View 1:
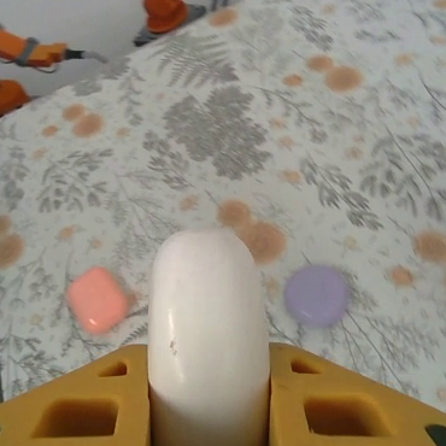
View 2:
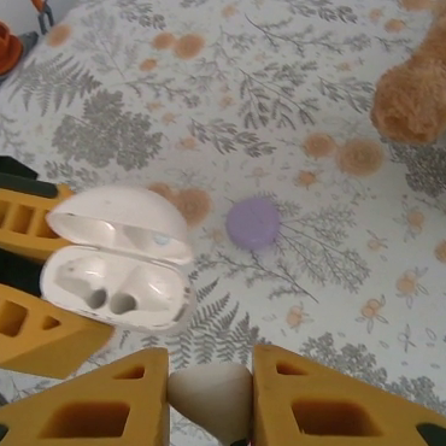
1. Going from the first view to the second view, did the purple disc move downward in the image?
No.
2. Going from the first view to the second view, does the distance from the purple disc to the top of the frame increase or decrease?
Decrease.
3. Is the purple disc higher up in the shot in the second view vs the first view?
Yes.
